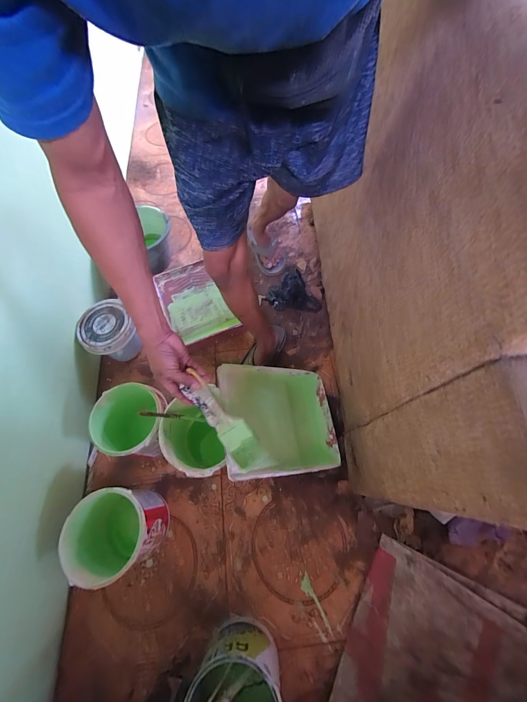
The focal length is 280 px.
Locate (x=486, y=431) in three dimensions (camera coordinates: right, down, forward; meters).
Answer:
(0.255, 0.093, 0.321)

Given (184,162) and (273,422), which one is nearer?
(184,162)

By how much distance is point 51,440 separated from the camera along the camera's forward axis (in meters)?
0.749

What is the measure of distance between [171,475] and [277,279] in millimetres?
802

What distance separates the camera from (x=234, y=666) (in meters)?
0.603

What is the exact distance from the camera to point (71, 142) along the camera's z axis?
24.5 cm

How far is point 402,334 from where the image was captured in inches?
19.69

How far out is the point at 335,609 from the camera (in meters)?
0.713

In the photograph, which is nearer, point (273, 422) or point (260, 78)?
point (260, 78)

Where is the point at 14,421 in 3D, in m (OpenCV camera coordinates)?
(-0.577, 0.163, 0.649)

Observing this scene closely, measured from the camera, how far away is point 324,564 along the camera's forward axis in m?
0.750

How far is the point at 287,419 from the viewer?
2.738ft

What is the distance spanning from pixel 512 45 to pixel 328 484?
89.0 centimetres

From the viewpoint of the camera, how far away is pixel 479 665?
65.1 cm

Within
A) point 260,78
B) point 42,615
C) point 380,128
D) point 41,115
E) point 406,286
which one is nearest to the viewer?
point 41,115

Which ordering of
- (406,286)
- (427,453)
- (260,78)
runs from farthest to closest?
(406,286)
(427,453)
(260,78)

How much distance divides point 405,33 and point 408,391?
62.9cm

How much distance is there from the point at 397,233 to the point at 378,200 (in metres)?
0.131

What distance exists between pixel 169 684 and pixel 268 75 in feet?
3.894

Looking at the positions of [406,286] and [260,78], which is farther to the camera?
[406,286]

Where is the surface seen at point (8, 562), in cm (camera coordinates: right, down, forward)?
(-53.5, 44.5, 58.9)

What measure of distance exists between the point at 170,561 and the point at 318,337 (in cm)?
81.5

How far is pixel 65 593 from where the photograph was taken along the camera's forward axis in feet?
2.393
